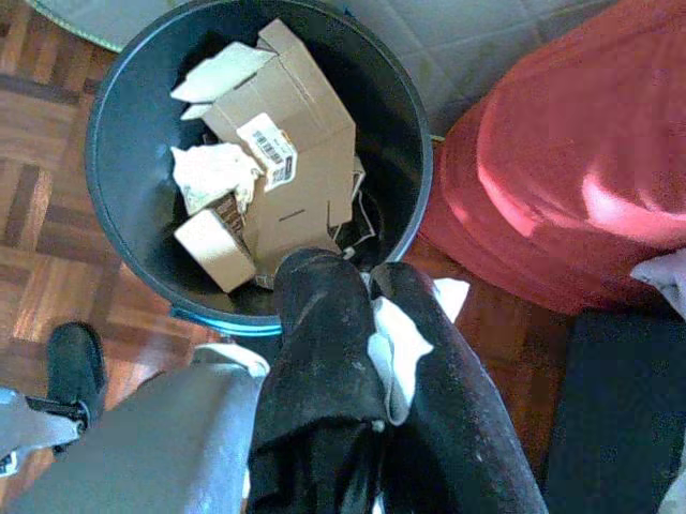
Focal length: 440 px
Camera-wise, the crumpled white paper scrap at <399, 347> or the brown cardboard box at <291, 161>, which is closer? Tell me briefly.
The crumpled white paper scrap, I think.
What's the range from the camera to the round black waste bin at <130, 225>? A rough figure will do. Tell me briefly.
Estimated at 39 centimeters.
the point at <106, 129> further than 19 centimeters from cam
yes
